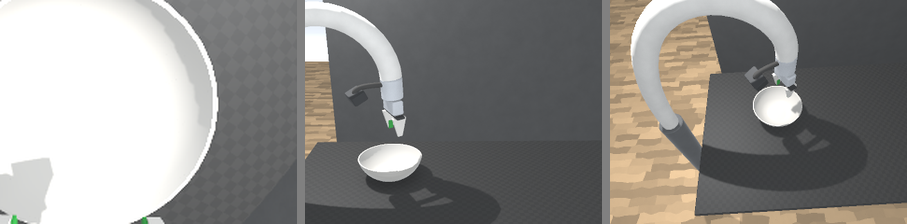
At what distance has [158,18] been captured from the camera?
0.672ft

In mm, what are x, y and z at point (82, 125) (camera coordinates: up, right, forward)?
(-11, -54, 261)

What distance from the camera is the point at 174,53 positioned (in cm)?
22.6

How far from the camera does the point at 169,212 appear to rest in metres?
0.321

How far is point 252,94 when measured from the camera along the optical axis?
0.292 m

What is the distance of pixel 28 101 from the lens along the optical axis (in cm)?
24.2

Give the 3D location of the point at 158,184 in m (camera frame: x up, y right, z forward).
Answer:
(-0.056, 0.008, 0.250)

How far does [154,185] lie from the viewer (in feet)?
0.825

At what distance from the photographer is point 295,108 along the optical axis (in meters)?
0.310

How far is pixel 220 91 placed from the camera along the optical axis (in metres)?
0.283

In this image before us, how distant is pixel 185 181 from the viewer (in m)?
0.237
